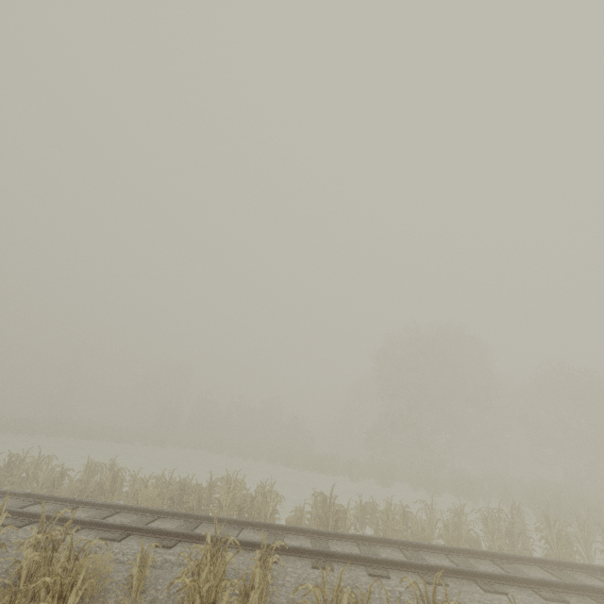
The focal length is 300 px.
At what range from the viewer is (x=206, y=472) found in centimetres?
2486

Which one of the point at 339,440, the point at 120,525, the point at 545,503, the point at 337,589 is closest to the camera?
the point at 337,589

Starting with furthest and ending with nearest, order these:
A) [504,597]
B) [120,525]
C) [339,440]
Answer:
[339,440]
[120,525]
[504,597]

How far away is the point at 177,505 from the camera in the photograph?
1173 centimetres

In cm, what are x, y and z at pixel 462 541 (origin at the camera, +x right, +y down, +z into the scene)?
(578, 859, 1084)

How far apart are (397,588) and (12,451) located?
1278 inches

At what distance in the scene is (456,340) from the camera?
3023 cm

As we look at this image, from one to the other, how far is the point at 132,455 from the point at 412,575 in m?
31.4

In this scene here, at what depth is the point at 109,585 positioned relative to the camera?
18.3ft

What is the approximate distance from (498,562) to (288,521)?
19.4 ft

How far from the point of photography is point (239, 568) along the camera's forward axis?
6.38m

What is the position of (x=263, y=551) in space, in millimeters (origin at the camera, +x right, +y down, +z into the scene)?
(-709, 4630, 5602)

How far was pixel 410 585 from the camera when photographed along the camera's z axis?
4.88 m

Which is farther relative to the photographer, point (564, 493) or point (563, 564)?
point (564, 493)

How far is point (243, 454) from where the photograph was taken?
105 feet

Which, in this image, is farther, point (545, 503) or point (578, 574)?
point (545, 503)

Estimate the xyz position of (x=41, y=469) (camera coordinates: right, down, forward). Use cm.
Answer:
(-1144, 734, 1323)

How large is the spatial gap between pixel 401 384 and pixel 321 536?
68.6 ft

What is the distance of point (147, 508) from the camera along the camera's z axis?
8.81 meters

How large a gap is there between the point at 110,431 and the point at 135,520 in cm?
3216

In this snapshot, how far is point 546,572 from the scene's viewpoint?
25.8 ft

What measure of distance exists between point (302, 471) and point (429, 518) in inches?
659
